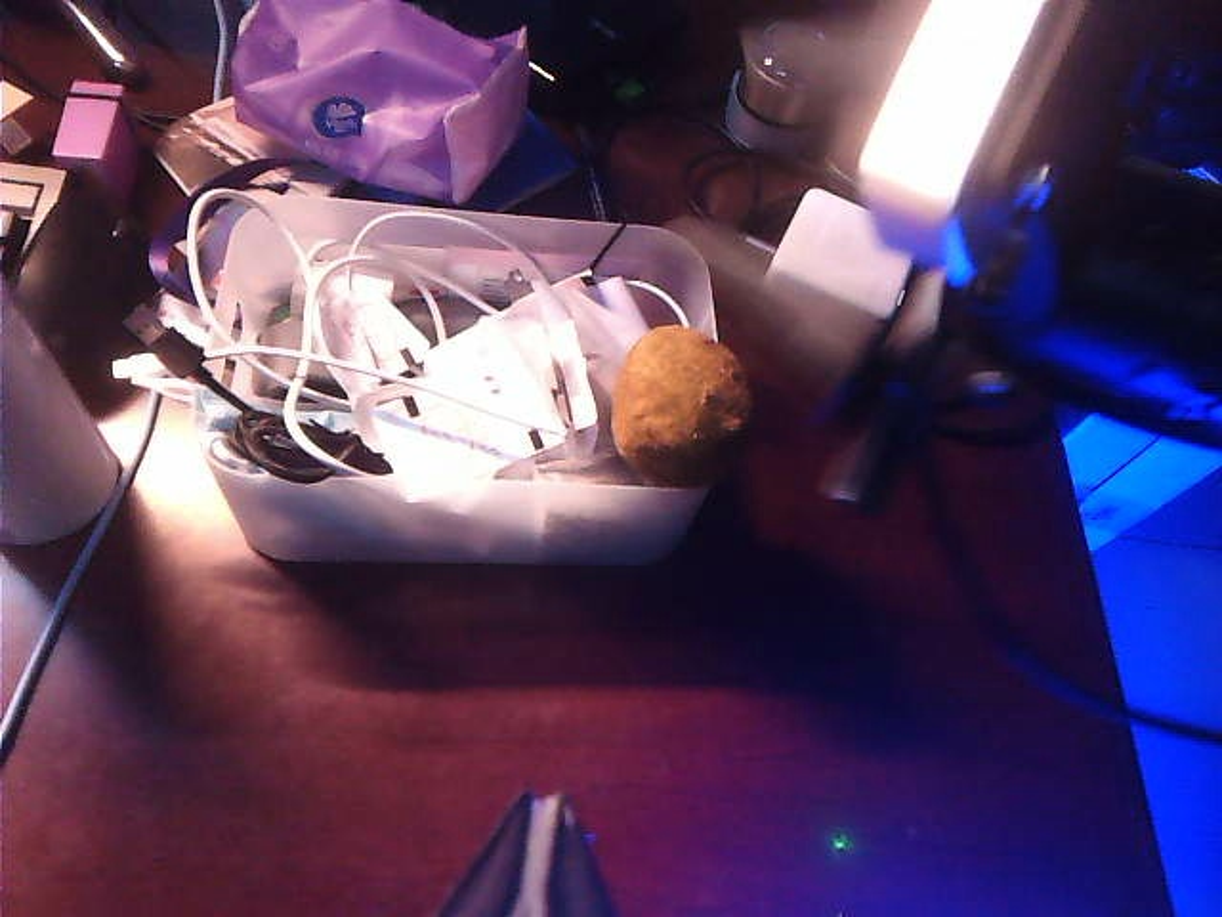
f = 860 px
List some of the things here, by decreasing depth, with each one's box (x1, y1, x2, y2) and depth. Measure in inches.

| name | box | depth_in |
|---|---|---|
| pink box | [53, 80, 137, 206] | 18.3 |
| purple plastic pouch | [231, 0, 529, 203] | 18.2 |
| white cable | [283, 256, 372, 476] | 15.6 |
| white plastic bin | [197, 197, 716, 564] | 15.2 |
| white cable | [0, 394, 162, 768] | 14.2 |
| brown round ball | [611, 325, 750, 487] | 13.7 |
| black cable | [227, 411, 393, 483] | 13.5 |

